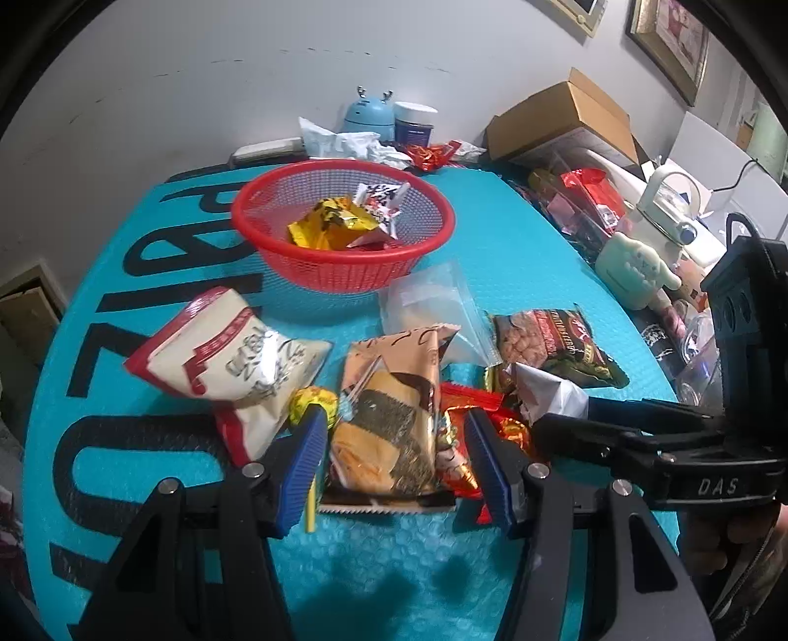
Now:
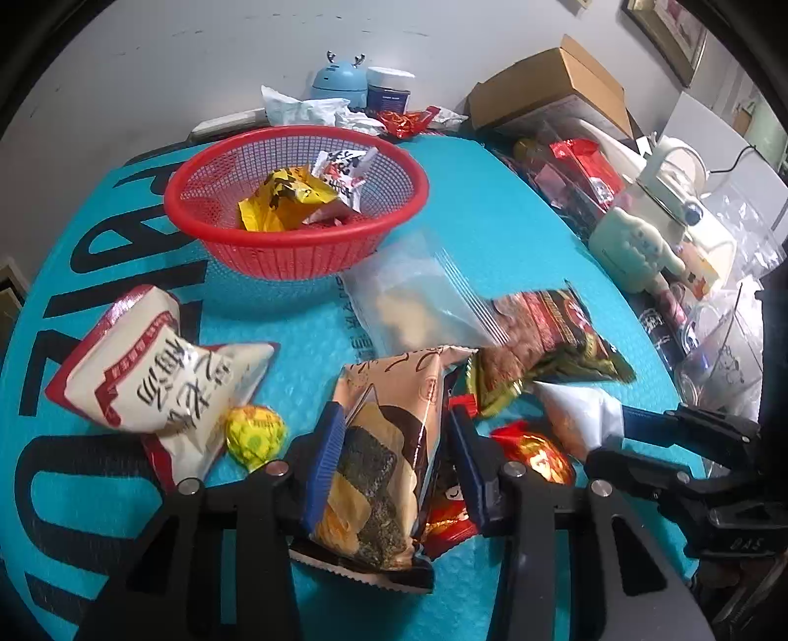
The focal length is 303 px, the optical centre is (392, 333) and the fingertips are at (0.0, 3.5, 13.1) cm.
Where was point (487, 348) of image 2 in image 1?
[502, 353]
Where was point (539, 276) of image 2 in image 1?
[550, 297]
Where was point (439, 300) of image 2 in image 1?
[463, 313]
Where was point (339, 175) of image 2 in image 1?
[378, 206]
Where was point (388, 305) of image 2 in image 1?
[417, 318]
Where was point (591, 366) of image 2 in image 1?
[589, 371]
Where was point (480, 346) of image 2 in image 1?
[497, 351]
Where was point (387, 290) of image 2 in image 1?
[420, 304]
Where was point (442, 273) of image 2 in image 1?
[465, 292]
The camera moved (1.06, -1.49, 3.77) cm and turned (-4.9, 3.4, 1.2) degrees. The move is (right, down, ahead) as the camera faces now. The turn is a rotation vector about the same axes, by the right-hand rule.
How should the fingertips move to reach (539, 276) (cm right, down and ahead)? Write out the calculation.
In image 1: (550, 297)
Lens distortion: too large to triangulate
Depth by eye ≈ 23.7 cm
Right of the camera ≈ 12.6 cm
Down from the camera ≈ -4.9 cm
From the fingertips = (right, down, depth) − fingertips = (12.6, -4.9, 23.7) − (0.0, 3.5, 13.1) = (12.6, -8.4, 10.6) cm
Between the fingers? no
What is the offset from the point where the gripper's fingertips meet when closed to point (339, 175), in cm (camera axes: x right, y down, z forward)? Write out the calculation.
In image 1: (378, 206)
Lens distortion: too large to triangulate
Depth by eye ≈ 21.0 cm
Right of the camera ≈ -4.1 cm
Down from the camera ≈ -12.2 cm
From the fingertips = (right, down, depth) − fingertips = (-4.1, -12.2, 21.0) − (0.0, 3.5, 13.1) = (-4.1, -15.7, 7.9) cm
Between the fingers? no
